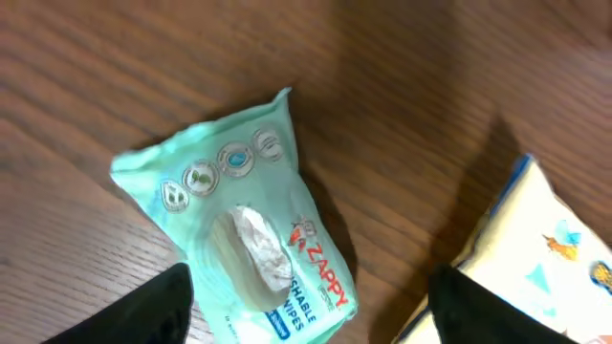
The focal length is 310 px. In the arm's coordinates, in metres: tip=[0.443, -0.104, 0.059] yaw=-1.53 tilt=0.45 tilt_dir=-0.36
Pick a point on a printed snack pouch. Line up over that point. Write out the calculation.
Printed snack pouch: pixel (536, 257)
Where the gripper would land: (290, 249)
Error right in the image: about 0.110 m
Error up in the image: about -0.005 m
Image right, in the arm's axes = (cos(yaw), sin(yaw)) = (cos(-1.53), sin(-1.53)) = (0.041, -0.999)
Image up, in the arm's axes = (-sin(yaw), cos(yaw)) = (0.999, 0.041)
Move = error right * image right + error up * image up = 0.110 * (0.041, -0.999) + (-0.005) * (0.999, 0.041) = (0.000, -0.110) m
Target = tip + move = (0.443, -0.104) + (0.000, -0.110) = (0.443, -0.214) m
Distance to move = sqrt(0.000^2 + (-0.110)^2) = 0.110 m
Already lined up (within 0.02 m)? 0.110 >= 0.02, so no
